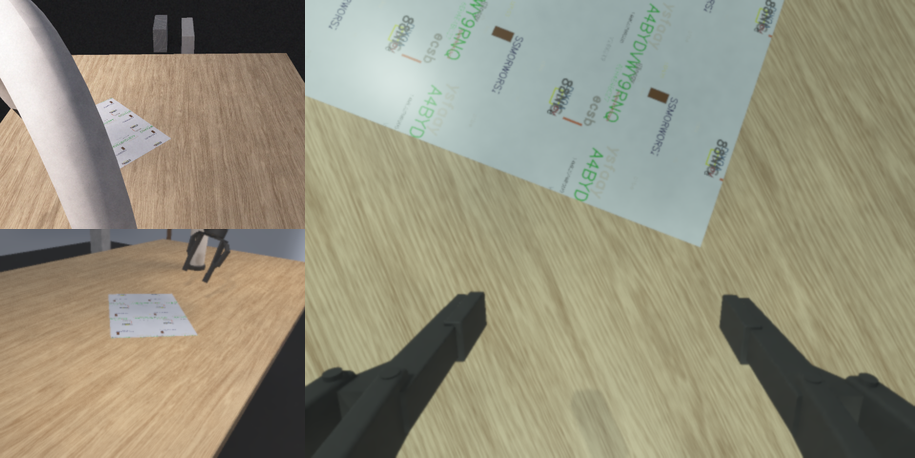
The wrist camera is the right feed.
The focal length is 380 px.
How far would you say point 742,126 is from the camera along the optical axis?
0.25m

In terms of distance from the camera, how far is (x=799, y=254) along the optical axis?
0.25 m

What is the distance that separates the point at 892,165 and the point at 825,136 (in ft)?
0.16

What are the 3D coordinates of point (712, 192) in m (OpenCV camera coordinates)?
(0.066, -0.023, 0.246)

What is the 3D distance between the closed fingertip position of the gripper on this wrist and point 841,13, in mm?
272

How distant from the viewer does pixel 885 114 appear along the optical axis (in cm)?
26.3

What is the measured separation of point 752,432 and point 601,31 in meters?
0.27

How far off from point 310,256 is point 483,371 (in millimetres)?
121

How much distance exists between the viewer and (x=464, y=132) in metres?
0.24

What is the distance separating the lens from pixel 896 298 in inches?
9.77

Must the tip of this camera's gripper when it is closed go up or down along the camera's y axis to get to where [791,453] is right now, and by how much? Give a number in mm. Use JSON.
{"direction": "down", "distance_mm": 102}

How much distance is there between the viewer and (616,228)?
0.24 metres

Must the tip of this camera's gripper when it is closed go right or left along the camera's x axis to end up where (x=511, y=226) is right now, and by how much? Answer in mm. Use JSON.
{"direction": "left", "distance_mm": 58}

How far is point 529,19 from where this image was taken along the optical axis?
0.822 feet

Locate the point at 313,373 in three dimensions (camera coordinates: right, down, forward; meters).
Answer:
(-0.167, 0.081, 0.216)

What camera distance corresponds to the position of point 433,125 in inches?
9.35

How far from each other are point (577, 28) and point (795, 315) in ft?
0.77

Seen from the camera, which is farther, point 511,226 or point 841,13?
point 841,13

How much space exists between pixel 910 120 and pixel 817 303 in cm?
14.5

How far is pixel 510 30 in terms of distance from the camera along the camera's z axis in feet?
0.82

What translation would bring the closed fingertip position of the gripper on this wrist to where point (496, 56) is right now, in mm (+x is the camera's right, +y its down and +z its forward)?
(-70, -144, 87)

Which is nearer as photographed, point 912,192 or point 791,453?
point 791,453

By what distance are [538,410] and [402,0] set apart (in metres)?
0.27

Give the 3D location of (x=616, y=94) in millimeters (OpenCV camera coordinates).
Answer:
(4, -87, 249)
